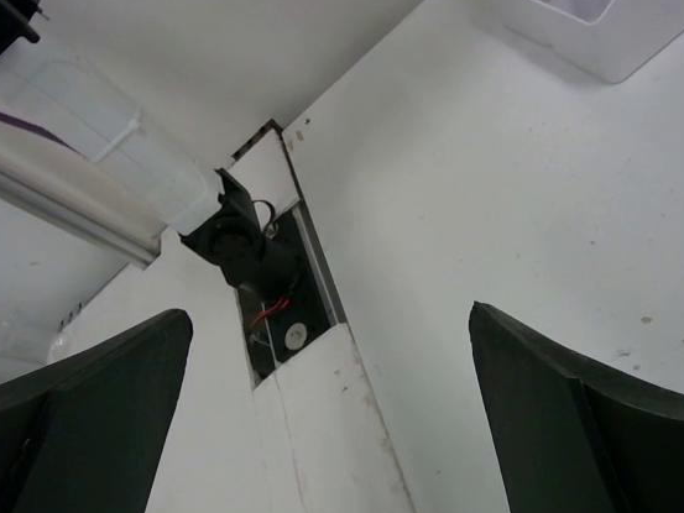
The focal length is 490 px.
depth of point column 324, row 223: 57 cm
depth reading for point column 111, row 449: 10 cm
estimated depth of point column 662, row 246: 33 cm
further back: point column 61, row 208 or point column 137, row 109: point column 61, row 208
more distant: point column 123, row 151 or point column 205, row 403: point column 205, row 403
distance point column 137, row 109 to point column 123, row 151: 4 cm
measured distance point column 61, row 208 to point column 205, row 403: 38 cm
